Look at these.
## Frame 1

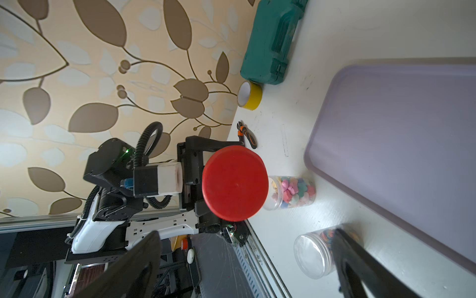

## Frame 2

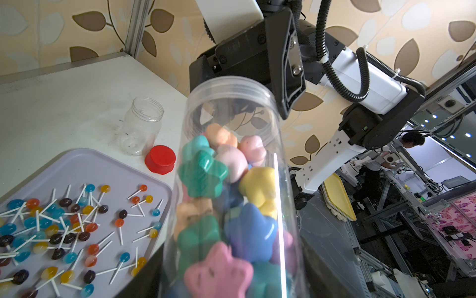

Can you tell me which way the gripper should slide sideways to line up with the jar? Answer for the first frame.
Right

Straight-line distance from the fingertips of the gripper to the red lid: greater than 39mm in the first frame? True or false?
True

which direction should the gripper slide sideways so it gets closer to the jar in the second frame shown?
Left

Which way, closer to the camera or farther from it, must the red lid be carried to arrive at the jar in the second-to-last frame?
Farther

